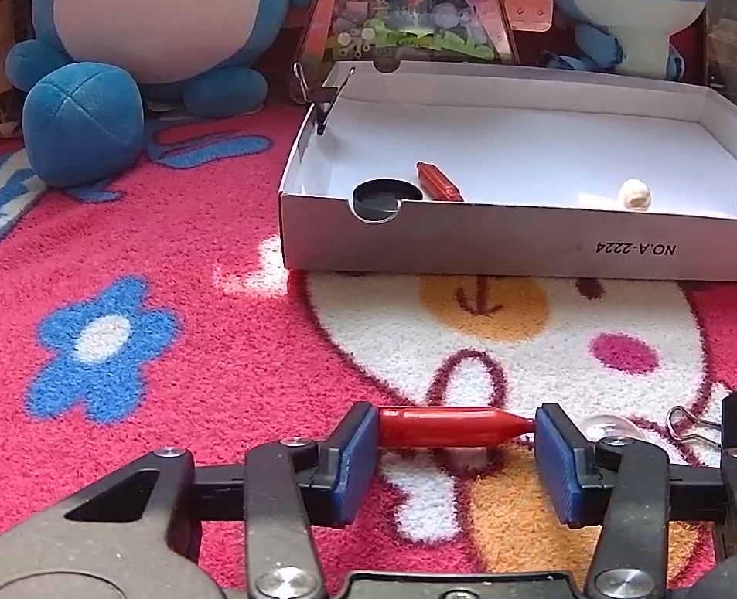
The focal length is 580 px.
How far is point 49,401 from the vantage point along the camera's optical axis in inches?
7.25

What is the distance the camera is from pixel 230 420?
0.598ft

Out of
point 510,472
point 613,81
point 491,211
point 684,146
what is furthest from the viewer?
point 613,81

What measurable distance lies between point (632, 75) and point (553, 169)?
0.17m

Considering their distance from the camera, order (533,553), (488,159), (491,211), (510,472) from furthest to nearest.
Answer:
(488,159)
(491,211)
(510,472)
(533,553)

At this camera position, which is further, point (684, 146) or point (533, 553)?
point (684, 146)

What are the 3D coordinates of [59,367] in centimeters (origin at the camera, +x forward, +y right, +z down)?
(19.7, -11.9, 2.6)

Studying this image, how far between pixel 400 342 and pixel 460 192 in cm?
10.3

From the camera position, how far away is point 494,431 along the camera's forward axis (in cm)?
16.0

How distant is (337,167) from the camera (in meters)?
0.32

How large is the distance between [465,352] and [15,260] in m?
0.23

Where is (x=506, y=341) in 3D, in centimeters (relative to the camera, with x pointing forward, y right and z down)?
(20.8, 5.1, 1.6)

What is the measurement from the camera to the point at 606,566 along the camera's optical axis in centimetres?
6.2

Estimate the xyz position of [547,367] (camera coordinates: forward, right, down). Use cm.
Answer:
(19.8, 6.3, 2.5)

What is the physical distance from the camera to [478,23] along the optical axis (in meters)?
0.39

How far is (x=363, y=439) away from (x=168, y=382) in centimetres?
9.8

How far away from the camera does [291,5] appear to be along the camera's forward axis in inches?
15.83

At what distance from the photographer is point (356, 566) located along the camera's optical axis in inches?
5.58

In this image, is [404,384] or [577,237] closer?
[404,384]

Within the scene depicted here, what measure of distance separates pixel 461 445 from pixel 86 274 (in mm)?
186

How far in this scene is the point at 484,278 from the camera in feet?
0.78

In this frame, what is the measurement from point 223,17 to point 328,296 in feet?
0.81

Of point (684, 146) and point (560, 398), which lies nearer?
point (560, 398)
